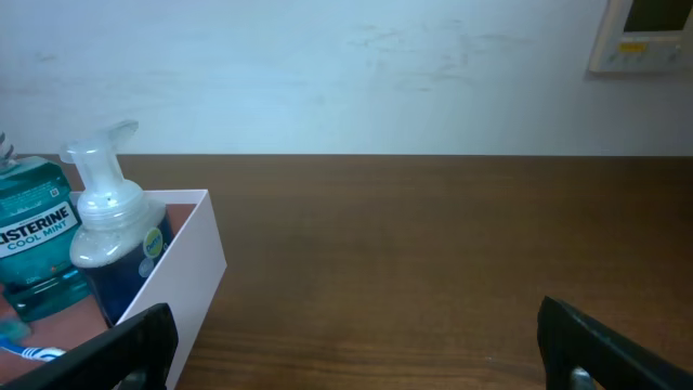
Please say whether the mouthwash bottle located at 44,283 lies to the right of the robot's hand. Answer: no
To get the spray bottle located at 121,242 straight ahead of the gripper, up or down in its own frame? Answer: down
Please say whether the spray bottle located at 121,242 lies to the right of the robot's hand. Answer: no
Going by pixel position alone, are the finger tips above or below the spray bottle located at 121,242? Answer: below
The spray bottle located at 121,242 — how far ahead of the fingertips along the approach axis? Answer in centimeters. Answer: 13.8 centimeters
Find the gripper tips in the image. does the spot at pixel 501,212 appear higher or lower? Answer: higher
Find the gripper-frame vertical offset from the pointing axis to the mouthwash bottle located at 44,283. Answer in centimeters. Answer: down: 13.0 centimeters
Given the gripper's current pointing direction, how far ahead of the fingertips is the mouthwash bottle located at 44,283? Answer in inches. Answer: 6.9 inches
